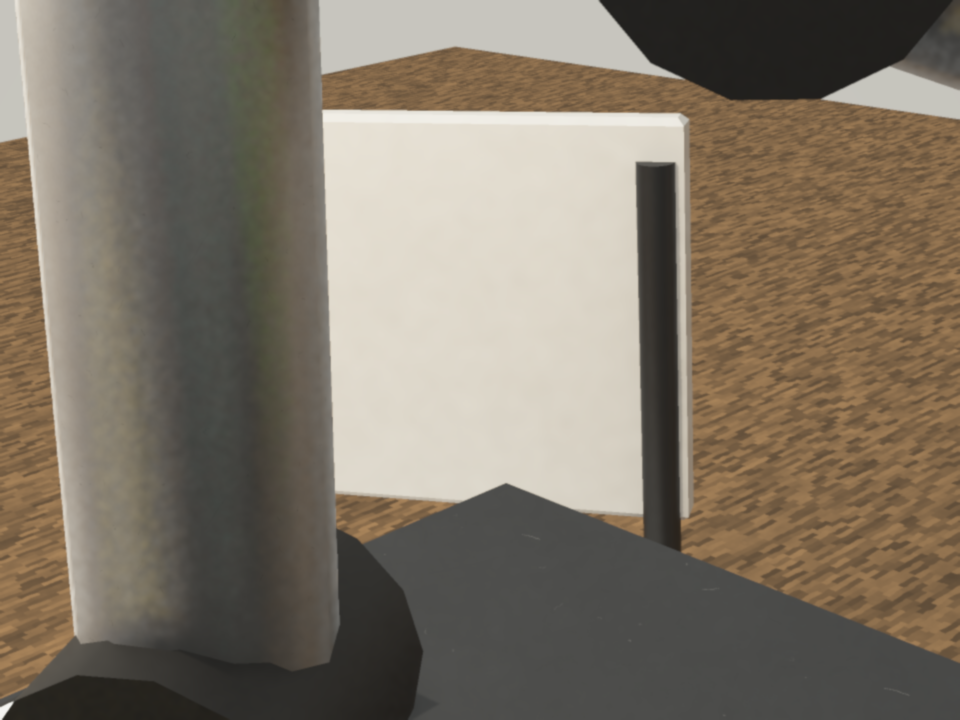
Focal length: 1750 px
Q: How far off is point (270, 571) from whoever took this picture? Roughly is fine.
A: about 0.4 m
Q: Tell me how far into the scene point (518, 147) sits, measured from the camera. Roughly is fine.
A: about 1.2 m
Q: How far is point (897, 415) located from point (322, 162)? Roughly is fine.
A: about 2.6 m
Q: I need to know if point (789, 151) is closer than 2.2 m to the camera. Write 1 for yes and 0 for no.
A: 0
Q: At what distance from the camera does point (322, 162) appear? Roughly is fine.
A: about 0.4 m
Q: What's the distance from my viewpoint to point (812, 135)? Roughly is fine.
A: about 4.8 m
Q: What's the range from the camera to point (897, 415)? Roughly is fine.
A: about 2.9 m
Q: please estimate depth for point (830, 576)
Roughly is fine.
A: about 2.4 m
